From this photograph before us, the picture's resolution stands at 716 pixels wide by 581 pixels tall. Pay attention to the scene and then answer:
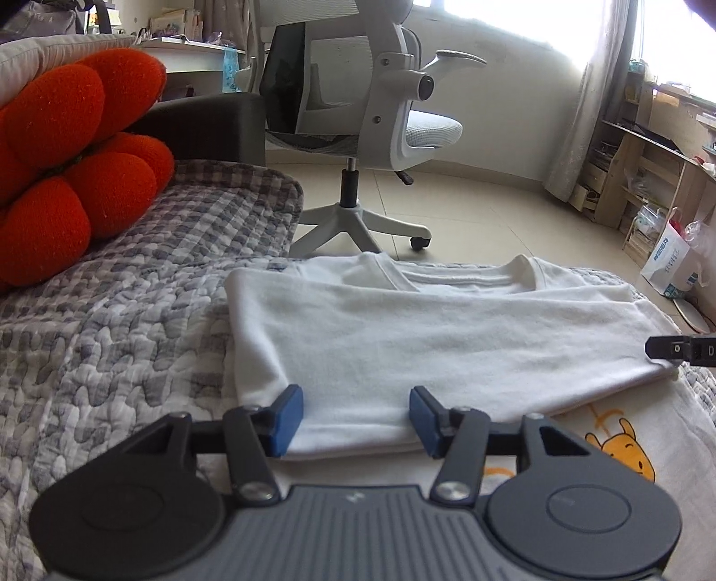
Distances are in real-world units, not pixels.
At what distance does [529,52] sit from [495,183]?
99.4cm

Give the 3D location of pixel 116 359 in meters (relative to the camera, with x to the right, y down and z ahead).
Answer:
(-0.153, 0.029, 0.173)

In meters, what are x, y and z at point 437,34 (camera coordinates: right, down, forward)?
(0.493, -1.666, 1.410)

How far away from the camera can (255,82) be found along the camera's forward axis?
674 mm

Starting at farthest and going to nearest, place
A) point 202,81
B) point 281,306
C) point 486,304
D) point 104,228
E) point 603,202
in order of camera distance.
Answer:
point 603,202 → point 202,81 → point 104,228 → point 486,304 → point 281,306

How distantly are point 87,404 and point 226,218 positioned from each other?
32.8 centimetres

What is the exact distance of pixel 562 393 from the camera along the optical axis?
0.170m

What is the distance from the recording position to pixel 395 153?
0.593 m

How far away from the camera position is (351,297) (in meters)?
0.209

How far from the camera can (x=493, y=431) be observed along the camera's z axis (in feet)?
0.301

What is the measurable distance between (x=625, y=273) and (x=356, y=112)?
1558mm

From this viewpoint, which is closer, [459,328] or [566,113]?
[459,328]

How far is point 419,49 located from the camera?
20.66 inches

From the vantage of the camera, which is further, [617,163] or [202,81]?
[617,163]

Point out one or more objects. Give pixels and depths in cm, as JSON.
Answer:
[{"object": "quilted bed", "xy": [112, 349], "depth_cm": 17.7}, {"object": "white T-shirt", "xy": [403, 340], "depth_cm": 19.2}]

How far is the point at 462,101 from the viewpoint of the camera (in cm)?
168.3

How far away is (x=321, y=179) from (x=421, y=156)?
108.2 centimetres

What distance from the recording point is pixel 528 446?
2.92 inches
